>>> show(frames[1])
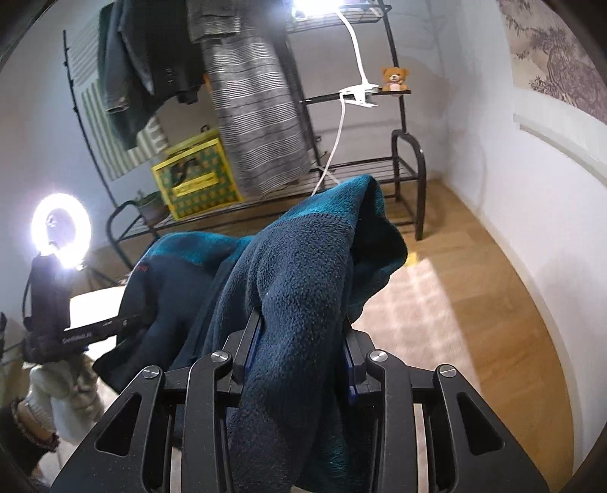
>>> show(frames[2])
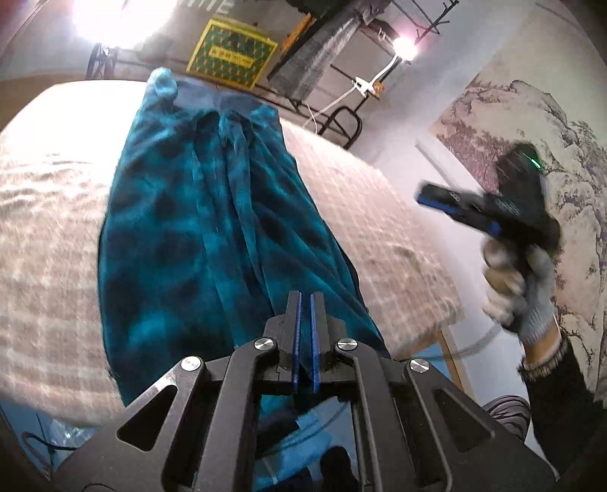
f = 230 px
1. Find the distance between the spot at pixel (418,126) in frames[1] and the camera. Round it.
Depth: 100 cm.
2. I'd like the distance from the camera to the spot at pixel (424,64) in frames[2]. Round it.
120 cm.
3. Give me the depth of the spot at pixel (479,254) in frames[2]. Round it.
Around 94 cm.
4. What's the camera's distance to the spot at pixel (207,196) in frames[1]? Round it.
The camera is 83 cm from the spot at pixel (207,196) in frames[1].
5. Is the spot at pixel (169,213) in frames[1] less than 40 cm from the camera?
no
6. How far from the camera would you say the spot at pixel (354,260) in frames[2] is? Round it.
40 cm from the camera.
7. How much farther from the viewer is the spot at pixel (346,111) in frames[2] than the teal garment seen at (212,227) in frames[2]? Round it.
by 116 cm
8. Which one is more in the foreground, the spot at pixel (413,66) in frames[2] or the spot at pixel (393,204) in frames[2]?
The spot at pixel (393,204) in frames[2], by the look of it.
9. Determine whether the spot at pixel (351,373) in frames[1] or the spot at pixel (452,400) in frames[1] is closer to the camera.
I'd say the spot at pixel (452,400) in frames[1].
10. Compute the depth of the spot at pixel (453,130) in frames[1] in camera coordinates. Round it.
Maybe 89 cm.
